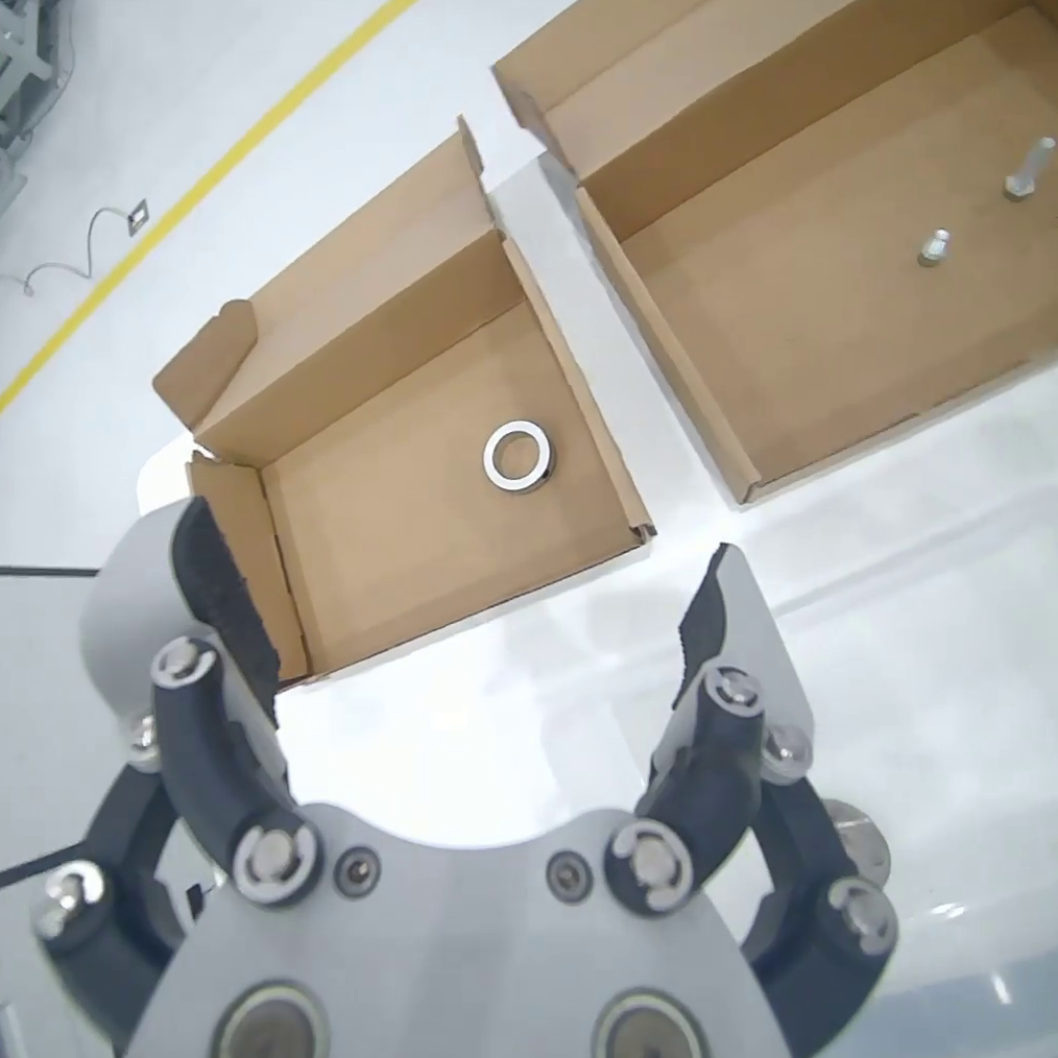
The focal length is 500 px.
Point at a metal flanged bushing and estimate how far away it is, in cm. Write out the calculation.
Position in the image: (513, 428)
Edges: (519, 421), (519, 493)
Apparent span = 493 − 421 = 72 px
True span ≈ 5.1 cm
Depth = focal length × true span / apparent span = 500 × 5.1 / 72 = 35.4 cm
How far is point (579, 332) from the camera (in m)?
0.358
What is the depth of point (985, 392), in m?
0.254
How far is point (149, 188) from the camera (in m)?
1.902
